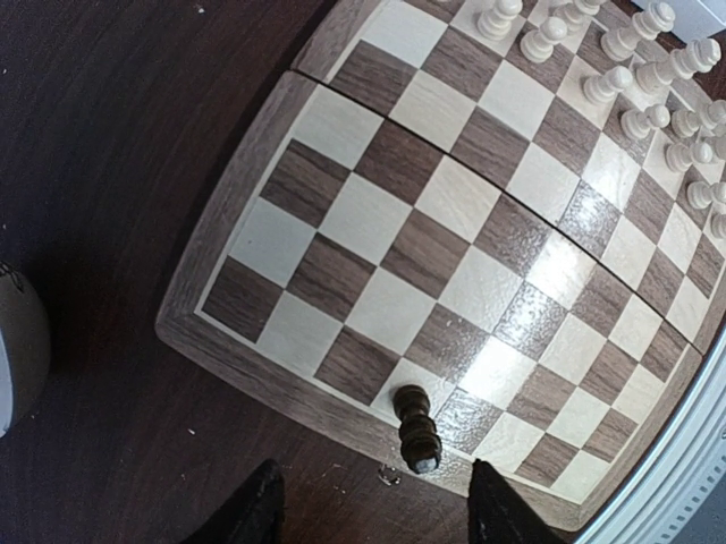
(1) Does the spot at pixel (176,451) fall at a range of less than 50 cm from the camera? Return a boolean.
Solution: true
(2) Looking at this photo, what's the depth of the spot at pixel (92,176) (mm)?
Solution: 180
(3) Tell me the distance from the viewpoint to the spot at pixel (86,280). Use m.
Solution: 0.189
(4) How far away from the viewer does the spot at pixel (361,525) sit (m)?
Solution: 0.214
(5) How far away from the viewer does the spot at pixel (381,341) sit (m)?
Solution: 0.171
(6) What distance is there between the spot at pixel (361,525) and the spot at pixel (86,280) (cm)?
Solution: 23.2
